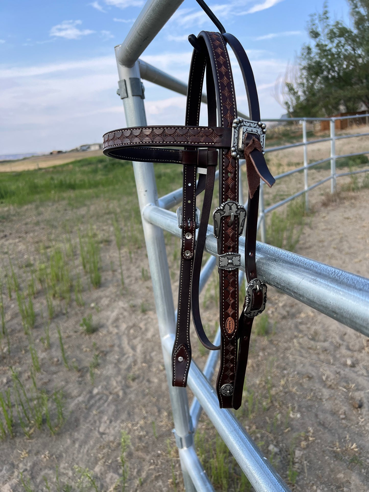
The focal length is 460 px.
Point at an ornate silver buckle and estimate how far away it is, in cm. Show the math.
Position in the image: (240, 134)
Edges: (230, 151), (258, 121)
Size in the image = √((258 − 230)² + (151 − 121)²) = 41 px
Real size ≈ 5.2 cm
Distance from the camera = focal length × real size ÷ size in the image = 460 × 5.2 ÷ 41 = 58.3 cm
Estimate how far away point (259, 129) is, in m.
0.585
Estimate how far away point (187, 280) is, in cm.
74.3
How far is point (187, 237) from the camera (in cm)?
72.5
